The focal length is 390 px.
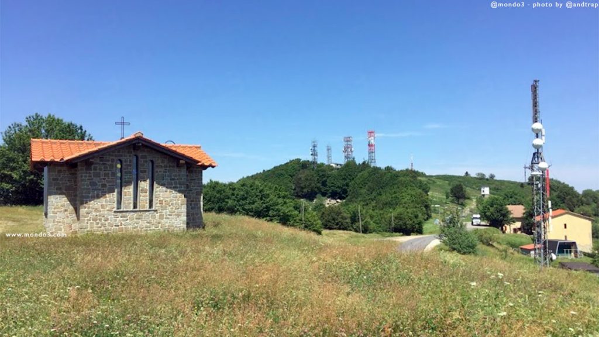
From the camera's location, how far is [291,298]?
6672mm

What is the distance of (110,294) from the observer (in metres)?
6.82

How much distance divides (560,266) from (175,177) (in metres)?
38.9

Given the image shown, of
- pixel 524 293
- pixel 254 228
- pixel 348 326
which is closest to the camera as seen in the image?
pixel 348 326

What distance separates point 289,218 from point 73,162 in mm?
45292

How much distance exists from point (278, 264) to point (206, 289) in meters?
2.94

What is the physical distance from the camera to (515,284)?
874cm

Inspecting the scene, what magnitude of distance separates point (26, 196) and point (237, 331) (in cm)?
4304

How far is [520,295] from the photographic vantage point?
24.7 ft

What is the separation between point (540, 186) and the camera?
23.9m

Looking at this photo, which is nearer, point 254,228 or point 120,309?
point 120,309

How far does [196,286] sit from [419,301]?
400cm

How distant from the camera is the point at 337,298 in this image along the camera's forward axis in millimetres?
6562

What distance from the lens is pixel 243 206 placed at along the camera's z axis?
55688mm

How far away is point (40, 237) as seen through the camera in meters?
14.0

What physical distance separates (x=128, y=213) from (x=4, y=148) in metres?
30.6

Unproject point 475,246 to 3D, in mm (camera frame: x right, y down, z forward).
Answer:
(12443, 5528, 27438)

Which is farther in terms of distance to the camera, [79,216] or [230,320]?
[79,216]

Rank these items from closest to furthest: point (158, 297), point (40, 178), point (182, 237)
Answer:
point (158, 297) → point (182, 237) → point (40, 178)

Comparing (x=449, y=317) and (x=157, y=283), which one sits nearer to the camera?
(x=449, y=317)

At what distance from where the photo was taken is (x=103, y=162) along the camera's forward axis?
52.8 ft

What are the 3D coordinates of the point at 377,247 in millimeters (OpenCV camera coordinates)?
(2794, 2815, 13867)

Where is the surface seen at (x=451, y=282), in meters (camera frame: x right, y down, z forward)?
(3.18, 2.39, 8.13)
